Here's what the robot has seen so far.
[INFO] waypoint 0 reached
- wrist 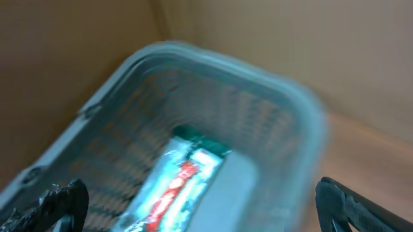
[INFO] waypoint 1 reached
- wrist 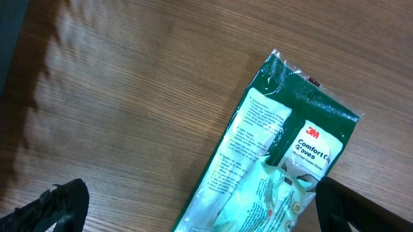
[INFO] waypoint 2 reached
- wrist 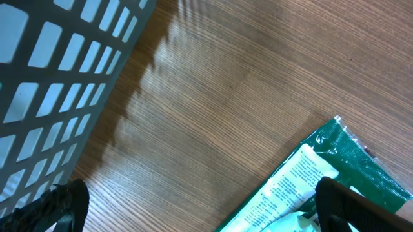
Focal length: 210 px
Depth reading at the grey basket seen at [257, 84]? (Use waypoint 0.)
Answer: Around 28.6 cm.
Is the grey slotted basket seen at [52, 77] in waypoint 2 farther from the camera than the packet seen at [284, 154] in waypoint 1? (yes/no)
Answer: No.
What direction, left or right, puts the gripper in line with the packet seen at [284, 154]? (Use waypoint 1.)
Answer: Right.
